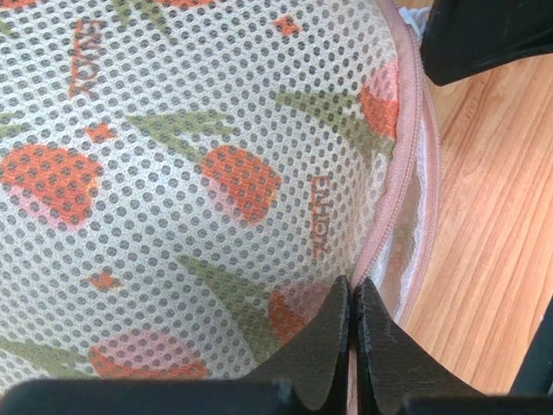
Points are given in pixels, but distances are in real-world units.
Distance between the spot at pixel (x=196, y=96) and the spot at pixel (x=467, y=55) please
Straight-line distance, the spot at pixel (x=196, y=96) to the spot at pixel (x=467, y=55): 7.5 cm.

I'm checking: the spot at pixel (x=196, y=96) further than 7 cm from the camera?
Yes.

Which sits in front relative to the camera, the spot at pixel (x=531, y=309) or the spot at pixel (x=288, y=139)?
Between the spot at pixel (x=531, y=309) and the spot at pixel (x=288, y=139), the one more in the foreground is the spot at pixel (x=288, y=139).

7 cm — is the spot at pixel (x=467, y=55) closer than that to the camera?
No.

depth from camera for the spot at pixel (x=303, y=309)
Relative to the camera, the spot at pixel (x=303, y=309) sits at a depth of 14.1 cm.

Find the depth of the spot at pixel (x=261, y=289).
The spot at pixel (x=261, y=289) has a depth from the camera of 13.6 cm.

